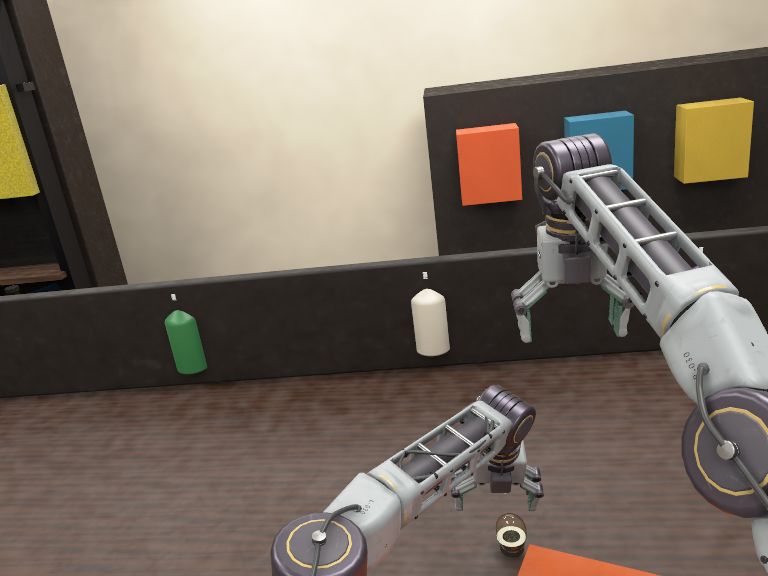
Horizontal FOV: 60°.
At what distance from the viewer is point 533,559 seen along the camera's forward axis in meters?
0.985

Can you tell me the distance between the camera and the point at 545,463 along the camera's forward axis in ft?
4.707

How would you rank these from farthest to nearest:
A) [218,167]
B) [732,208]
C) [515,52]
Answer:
[218,167]
[515,52]
[732,208]

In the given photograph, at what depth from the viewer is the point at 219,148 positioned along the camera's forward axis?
11.282 ft

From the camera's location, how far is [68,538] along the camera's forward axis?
4.599 feet

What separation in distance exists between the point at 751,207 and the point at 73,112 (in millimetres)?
2945

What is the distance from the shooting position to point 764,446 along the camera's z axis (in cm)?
51.8

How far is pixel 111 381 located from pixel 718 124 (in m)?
2.405

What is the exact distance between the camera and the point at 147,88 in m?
3.350

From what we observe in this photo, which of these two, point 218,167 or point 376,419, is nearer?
point 376,419

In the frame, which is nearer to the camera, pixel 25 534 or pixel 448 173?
pixel 25 534

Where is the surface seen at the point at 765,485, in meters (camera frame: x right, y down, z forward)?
(0.294, 0.152, 0.515)

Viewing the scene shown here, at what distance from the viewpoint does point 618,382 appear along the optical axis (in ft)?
5.557

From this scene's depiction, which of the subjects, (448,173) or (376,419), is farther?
(448,173)

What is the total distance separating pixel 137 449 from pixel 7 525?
0.319 metres

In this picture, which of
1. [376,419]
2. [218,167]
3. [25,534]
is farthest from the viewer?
[218,167]

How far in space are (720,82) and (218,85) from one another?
2.269 m

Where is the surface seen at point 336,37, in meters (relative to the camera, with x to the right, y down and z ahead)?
(-0.226, -1.194, 3.192)

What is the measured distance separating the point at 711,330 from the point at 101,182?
11.536ft

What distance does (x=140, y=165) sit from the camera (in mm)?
3505

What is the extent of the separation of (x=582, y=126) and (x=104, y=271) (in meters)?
2.163

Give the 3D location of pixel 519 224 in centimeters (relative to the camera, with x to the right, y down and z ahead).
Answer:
(60.3, -28.3, 297.9)

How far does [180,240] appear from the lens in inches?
143.66
